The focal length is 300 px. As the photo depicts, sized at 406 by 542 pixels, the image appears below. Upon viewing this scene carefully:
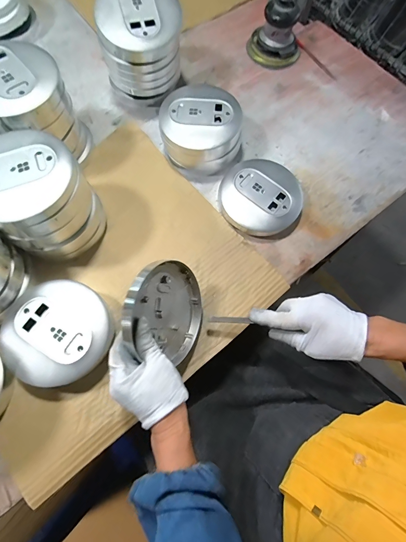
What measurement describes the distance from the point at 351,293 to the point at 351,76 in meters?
0.814

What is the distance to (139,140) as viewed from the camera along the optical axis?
1.767ft

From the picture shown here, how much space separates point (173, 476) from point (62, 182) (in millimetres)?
352

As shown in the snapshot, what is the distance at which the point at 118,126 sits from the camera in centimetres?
57.5

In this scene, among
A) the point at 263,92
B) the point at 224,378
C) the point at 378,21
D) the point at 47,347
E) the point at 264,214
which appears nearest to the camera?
the point at 47,347

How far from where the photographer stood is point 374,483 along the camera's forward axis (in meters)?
0.232

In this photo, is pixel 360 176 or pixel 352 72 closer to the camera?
pixel 360 176

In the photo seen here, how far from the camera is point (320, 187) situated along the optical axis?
537mm

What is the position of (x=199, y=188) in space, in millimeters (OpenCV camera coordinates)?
(-7, -146, 532)

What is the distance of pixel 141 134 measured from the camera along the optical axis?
0.551m

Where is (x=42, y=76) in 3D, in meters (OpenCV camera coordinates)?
(-0.220, -0.266, 0.413)

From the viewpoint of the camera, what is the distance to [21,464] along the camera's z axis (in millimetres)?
385

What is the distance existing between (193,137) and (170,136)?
3.9cm

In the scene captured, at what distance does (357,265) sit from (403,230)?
268 millimetres

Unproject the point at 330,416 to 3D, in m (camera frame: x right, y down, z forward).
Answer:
(0.162, 0.184, 0.383)

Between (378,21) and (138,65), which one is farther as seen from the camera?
(378,21)

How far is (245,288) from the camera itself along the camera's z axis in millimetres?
468

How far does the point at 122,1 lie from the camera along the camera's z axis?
465 millimetres

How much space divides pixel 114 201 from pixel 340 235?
0.388m

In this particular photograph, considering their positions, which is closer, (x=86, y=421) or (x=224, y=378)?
(x=86, y=421)

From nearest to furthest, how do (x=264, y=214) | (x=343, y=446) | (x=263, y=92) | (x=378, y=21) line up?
(x=343, y=446) < (x=264, y=214) < (x=263, y=92) < (x=378, y=21)

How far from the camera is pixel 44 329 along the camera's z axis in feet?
1.270

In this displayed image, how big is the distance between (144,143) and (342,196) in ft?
1.204
